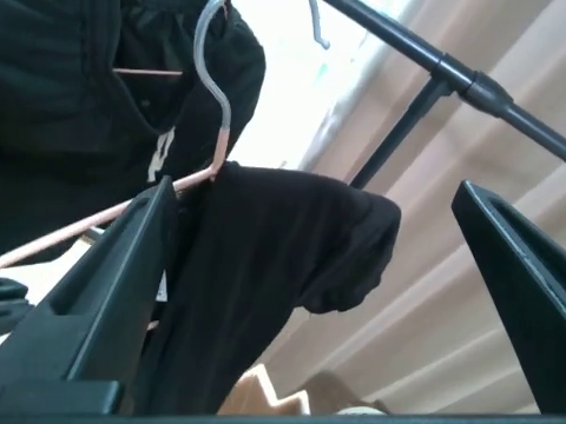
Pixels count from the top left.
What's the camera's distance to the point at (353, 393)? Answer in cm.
roughly 118.5 centimeters
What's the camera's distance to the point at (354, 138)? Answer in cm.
roughly 65.4 centimeters
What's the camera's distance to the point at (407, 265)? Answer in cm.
roughly 83.6 centimeters
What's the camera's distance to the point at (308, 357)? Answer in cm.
roughly 117.3 centimeters
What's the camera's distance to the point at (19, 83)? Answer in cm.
roughly 39.3 centimeters
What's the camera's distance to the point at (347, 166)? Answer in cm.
roughly 69.2 centimeters
